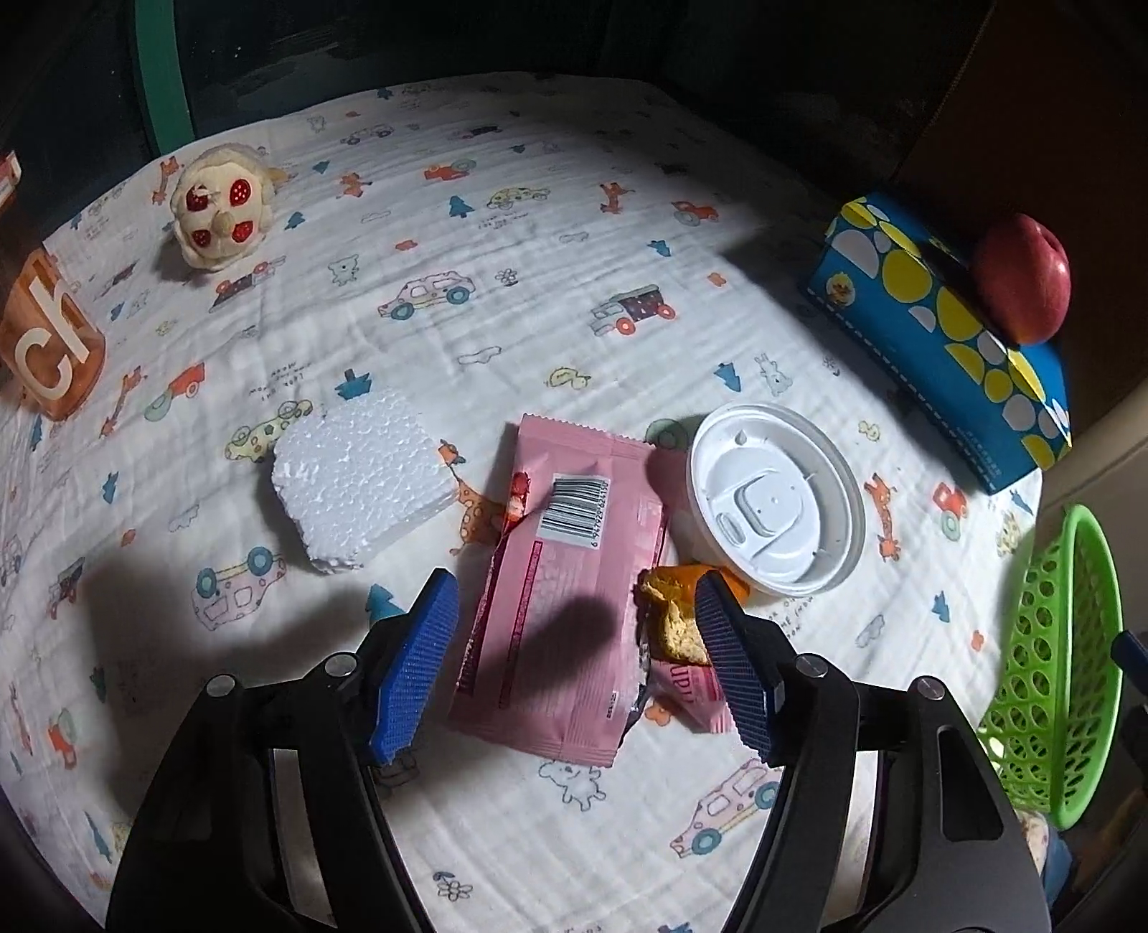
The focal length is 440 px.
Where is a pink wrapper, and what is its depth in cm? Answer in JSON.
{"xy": [552, 678], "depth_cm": 13.0}
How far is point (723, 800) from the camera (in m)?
0.130
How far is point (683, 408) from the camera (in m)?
0.210
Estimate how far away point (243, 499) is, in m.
0.154
